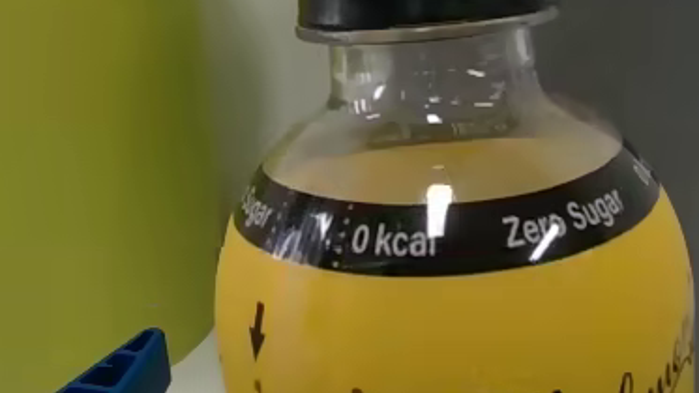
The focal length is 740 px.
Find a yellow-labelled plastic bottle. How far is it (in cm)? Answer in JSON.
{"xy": [460, 362], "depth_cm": 6.9}
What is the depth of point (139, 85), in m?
0.33
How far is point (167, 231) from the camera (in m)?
0.36
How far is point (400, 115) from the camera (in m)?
0.08
